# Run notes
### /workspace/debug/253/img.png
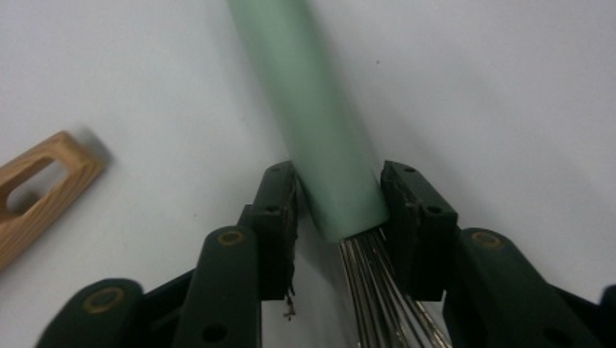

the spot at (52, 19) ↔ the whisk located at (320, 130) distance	4.2 inches
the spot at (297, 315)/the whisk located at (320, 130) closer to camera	the whisk located at (320, 130)
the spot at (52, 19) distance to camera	4.3 inches
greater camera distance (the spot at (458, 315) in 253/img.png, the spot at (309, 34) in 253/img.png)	the spot at (309, 34) in 253/img.png
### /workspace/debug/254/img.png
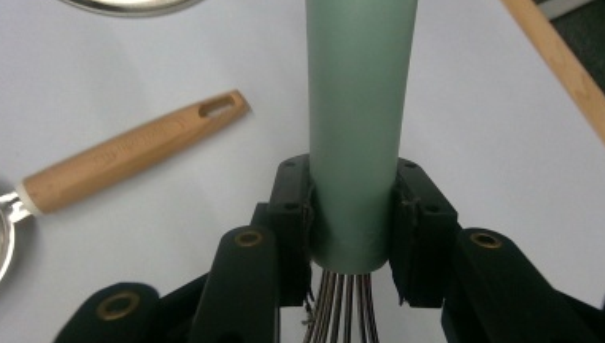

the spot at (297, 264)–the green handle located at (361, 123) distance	1.4 inches
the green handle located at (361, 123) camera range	3.0 inches
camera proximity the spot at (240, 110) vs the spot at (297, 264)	the spot at (297, 264)
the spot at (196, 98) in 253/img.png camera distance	4.5 inches
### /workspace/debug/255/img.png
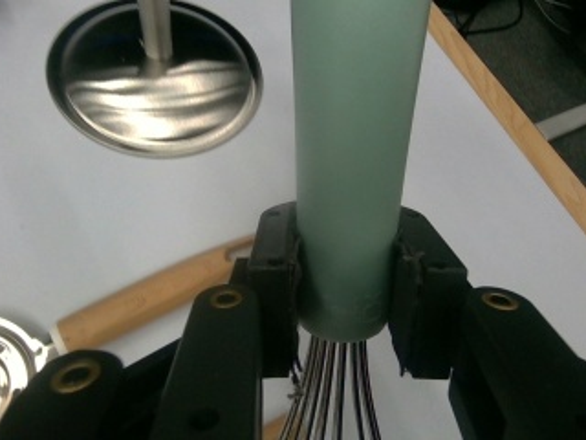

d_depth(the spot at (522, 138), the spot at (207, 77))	3.2 inches
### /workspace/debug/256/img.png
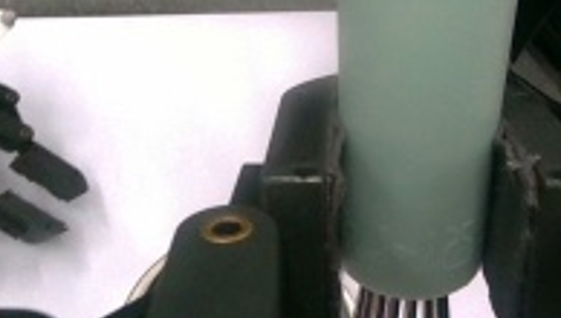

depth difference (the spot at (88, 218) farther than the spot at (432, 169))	12.8 inches
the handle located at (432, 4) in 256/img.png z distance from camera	2.8 inches
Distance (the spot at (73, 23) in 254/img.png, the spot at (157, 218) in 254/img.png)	5.2 inches
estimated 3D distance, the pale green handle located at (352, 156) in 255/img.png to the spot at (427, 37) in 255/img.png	14.3 inches
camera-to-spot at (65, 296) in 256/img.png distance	14.7 inches
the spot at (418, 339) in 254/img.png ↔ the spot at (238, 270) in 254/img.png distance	7.3 inches
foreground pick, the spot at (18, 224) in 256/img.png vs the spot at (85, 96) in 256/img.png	the spot at (18, 224) in 256/img.png
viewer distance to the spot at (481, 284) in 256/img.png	17.6 inches
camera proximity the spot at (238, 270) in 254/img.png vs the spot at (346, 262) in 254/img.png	the spot at (238, 270) in 254/img.png
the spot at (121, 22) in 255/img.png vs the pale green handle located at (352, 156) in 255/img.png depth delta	8.6 inches
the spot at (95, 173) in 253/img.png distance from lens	4.0 inches
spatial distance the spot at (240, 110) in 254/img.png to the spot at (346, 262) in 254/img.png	5.7 inches
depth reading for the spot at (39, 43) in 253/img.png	4.3 inches
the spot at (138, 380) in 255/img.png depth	2.5 inches
